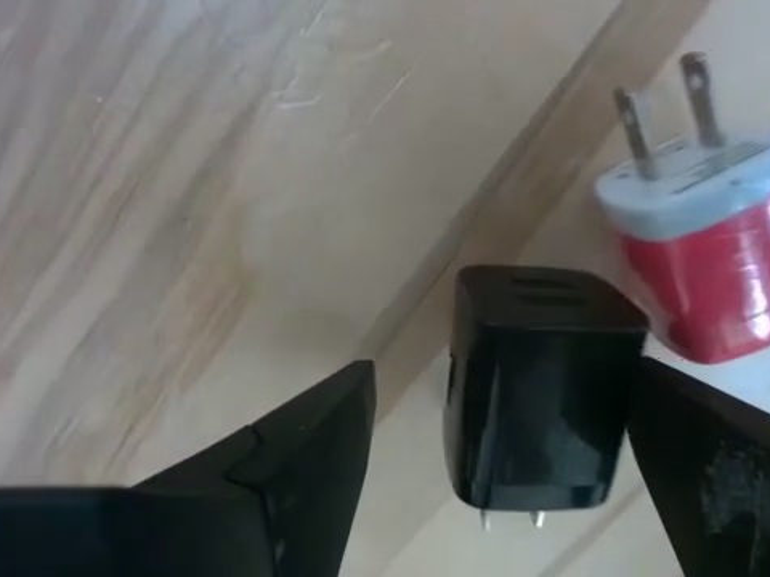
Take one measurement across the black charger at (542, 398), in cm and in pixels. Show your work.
Real span ≈ 5.0 cm
Opposite edges: (531, 514), (555, 270)
Span in the image = √((555 - 531)² + (514 - 270)²) = 245 px
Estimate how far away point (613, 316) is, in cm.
9.6
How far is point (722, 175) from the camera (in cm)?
8.5
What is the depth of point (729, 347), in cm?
9.8
